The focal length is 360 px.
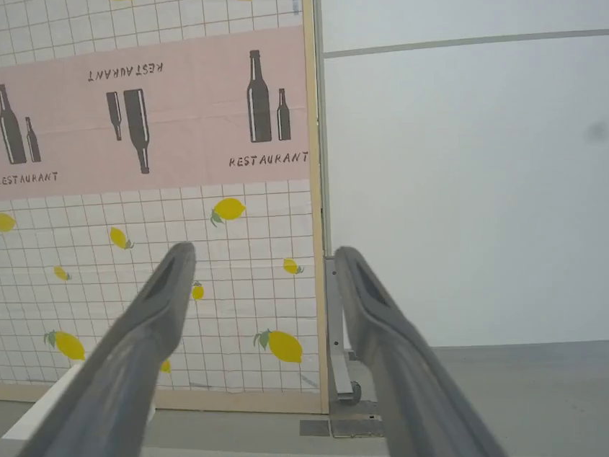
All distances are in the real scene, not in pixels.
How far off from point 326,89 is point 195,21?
0.35 meters

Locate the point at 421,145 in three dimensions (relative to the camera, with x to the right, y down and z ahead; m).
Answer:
(0.291, -0.207, 0.936)

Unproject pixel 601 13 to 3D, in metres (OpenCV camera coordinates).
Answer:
(0.676, -0.492, 0.865)

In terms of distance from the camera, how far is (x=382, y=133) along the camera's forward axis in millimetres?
927

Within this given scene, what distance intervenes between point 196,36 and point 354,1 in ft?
1.29

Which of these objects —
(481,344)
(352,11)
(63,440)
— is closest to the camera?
(63,440)

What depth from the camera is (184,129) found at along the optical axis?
754 millimetres

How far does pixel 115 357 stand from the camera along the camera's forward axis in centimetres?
6.7

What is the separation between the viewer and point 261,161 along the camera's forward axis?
0.77 m

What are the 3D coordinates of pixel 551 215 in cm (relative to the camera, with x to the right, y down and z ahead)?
(62.2, -3.3, 98.4)

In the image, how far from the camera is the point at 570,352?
108.3 cm

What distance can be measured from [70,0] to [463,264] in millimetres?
1136

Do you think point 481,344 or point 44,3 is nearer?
point 44,3

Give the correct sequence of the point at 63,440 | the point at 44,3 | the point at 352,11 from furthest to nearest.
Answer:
the point at 352,11, the point at 44,3, the point at 63,440

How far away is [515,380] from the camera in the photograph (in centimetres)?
102.0

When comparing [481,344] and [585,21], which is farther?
[481,344]

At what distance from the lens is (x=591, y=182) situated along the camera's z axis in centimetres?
96.3

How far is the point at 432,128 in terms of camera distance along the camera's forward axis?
0.93 m

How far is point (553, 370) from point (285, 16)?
112.9cm

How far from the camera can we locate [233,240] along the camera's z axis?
0.82m

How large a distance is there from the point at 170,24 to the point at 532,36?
82.1 centimetres

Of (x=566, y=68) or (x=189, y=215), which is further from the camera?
(x=566, y=68)
